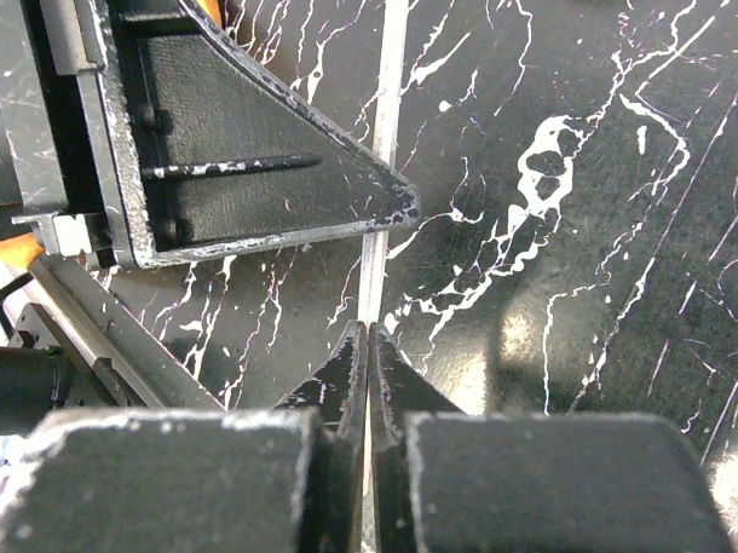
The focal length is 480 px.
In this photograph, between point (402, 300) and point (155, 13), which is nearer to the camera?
point (155, 13)

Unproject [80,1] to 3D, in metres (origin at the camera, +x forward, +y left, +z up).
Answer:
(0.112, 0.068, 0.065)

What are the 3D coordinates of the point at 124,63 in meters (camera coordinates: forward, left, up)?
(0.116, 0.060, 0.052)

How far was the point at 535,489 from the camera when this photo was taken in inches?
1.22

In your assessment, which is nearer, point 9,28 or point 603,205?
point 9,28

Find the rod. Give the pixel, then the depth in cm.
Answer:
(388, 90), 16.4 cm

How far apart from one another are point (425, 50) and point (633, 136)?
117 millimetres

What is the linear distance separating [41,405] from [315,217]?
31.0 centimetres

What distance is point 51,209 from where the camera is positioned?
0.113 metres

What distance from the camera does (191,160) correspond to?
0.132m

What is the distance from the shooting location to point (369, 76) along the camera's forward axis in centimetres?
26.3

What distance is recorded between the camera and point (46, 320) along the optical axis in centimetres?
39.8

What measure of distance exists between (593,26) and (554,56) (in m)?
0.018

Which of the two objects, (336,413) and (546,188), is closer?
(336,413)

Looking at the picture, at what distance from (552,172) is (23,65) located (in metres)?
0.177

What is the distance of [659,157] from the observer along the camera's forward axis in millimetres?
172

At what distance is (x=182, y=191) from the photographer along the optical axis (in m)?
0.133

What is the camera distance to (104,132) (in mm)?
116
